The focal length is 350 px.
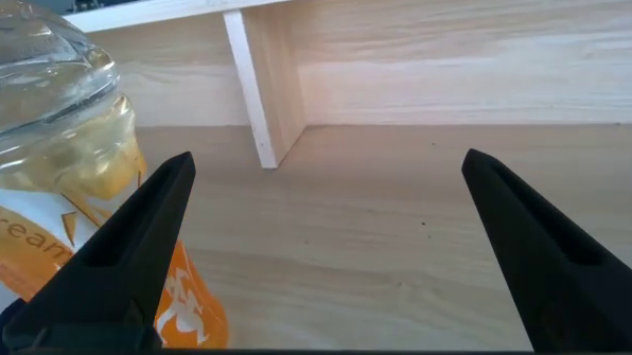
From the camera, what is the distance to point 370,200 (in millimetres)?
293

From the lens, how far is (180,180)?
0.351ft

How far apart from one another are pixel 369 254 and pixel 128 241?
184 mm

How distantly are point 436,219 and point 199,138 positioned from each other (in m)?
0.312

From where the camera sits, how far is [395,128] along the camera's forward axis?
0.399m

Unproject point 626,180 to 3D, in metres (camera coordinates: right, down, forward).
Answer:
(0.234, 0.002, 0.266)

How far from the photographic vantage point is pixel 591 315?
68 millimetres

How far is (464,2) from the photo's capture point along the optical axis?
31.7cm

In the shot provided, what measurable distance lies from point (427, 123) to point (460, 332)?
25.6cm

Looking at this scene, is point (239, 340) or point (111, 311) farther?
point (239, 340)

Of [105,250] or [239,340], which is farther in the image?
[239,340]

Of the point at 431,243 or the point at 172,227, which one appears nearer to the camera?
the point at 172,227

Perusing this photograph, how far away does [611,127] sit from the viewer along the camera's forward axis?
33.2 centimetres

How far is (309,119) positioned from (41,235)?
0.352m

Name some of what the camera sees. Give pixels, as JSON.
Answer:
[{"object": "orange bottle", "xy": [53, 187]}]

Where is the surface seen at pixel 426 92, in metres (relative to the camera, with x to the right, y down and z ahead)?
(0.120, -0.091, 0.377)

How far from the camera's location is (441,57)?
352mm

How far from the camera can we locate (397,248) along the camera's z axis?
0.799 feet
